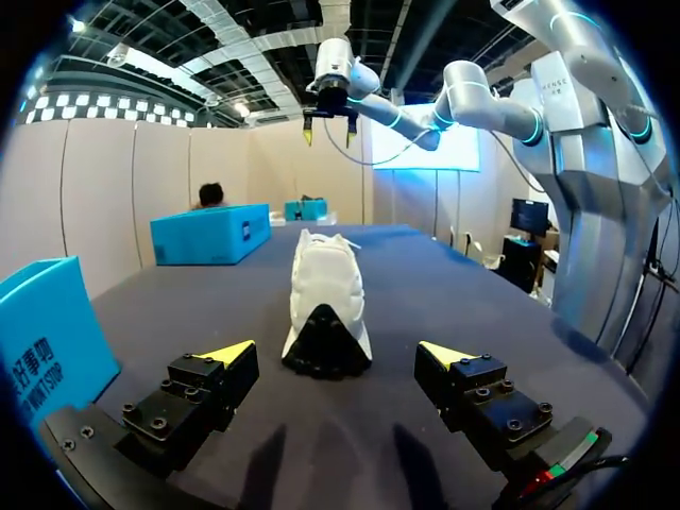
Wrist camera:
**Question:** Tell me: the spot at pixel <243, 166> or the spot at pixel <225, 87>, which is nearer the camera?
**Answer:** the spot at pixel <243, 166>

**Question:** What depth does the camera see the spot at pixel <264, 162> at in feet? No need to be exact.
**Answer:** 8 ft

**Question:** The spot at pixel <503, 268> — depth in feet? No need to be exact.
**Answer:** 7 ft

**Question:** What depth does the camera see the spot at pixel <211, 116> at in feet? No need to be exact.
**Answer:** 15 ft

